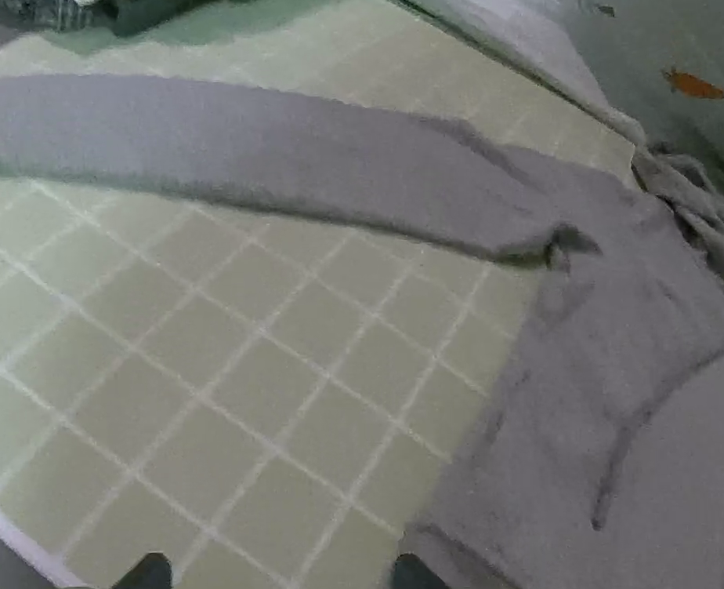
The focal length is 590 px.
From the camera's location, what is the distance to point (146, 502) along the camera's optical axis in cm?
21.0

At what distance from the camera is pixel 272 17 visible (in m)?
0.49

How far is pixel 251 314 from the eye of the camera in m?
0.28

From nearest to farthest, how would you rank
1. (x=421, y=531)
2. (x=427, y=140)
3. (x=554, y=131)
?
(x=421, y=531)
(x=427, y=140)
(x=554, y=131)

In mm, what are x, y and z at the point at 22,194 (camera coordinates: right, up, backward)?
(-183, 63, -287)

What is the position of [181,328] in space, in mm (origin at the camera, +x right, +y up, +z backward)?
(-83, -14, -265)

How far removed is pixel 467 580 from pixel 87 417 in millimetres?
176

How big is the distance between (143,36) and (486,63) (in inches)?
12.79

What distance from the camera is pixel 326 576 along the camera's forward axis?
21.4 cm

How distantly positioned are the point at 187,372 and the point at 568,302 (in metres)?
0.23

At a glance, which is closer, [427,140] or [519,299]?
[519,299]

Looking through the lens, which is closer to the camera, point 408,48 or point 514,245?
point 514,245

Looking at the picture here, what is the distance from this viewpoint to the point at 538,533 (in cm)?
25.3

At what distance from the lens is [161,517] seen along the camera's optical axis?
0.683ft

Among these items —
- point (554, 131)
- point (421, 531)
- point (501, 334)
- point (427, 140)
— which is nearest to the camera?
point (421, 531)

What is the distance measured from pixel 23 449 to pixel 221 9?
0.42m

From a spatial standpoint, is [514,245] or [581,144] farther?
[581,144]

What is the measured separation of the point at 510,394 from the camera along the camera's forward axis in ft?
0.98

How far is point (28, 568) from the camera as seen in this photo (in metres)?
0.18

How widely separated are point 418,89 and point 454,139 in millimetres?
65

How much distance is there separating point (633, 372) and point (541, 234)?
111 mm

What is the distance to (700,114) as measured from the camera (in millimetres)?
520

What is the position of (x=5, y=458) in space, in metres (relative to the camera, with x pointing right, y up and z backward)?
(-0.143, -0.061, -0.201)
